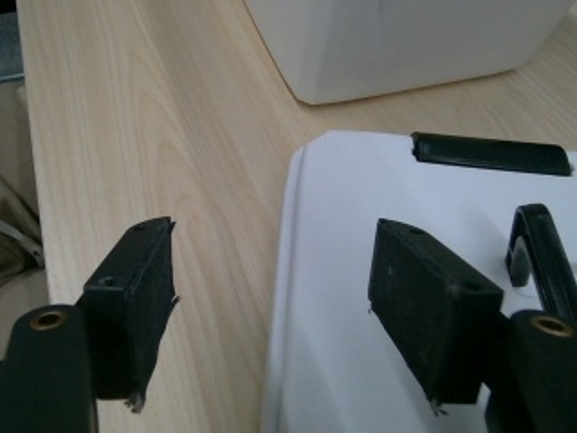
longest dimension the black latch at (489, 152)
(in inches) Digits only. 2.8
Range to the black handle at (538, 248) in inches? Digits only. 4.5
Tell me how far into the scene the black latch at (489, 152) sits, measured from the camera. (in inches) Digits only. 7.1
